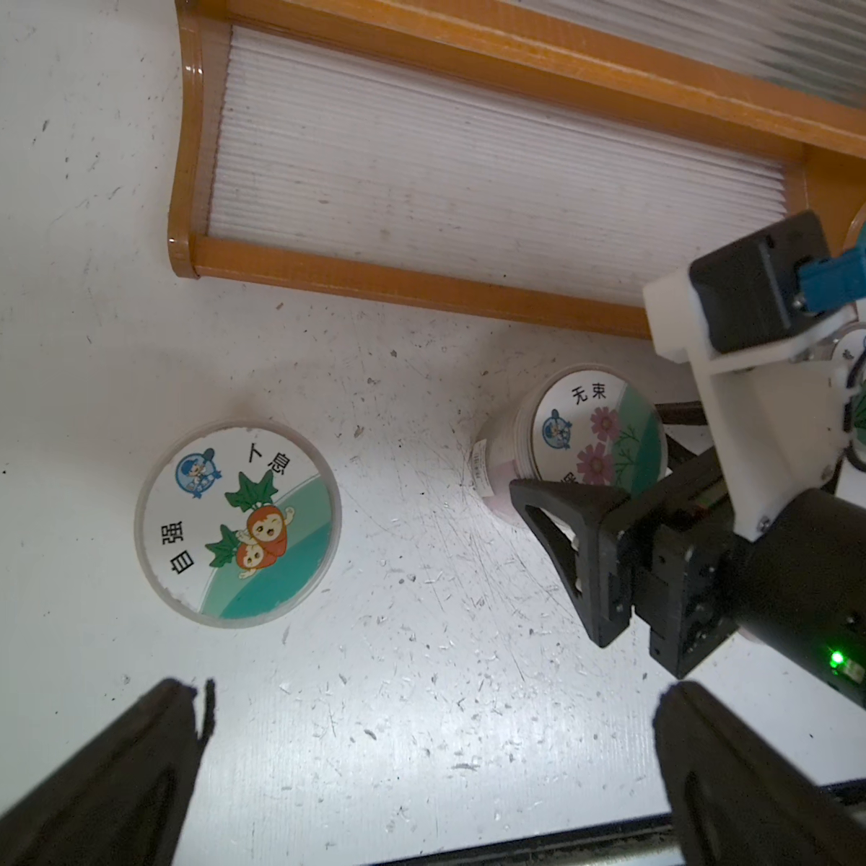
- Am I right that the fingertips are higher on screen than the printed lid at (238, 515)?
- no
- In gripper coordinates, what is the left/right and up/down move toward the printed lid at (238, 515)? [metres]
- left 0.082 m, down 0.035 m
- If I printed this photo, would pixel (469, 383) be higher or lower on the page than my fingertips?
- higher
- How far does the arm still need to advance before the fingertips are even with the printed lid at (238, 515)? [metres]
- ~0.107 m
